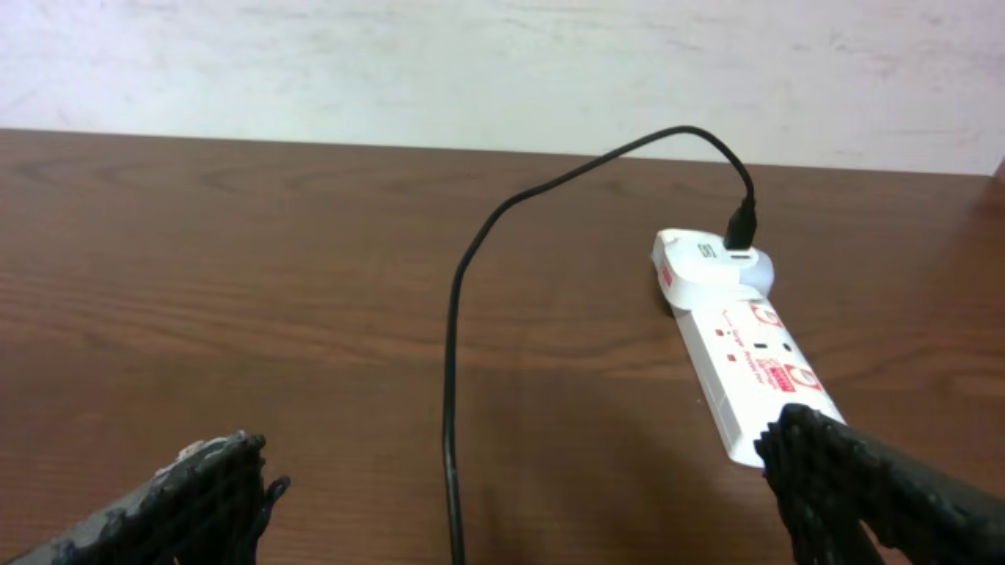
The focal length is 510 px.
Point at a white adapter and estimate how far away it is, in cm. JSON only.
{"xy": [751, 366], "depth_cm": 28.4}
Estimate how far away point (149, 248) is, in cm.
41.8
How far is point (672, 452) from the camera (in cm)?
27.2
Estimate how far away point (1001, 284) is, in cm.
41.0
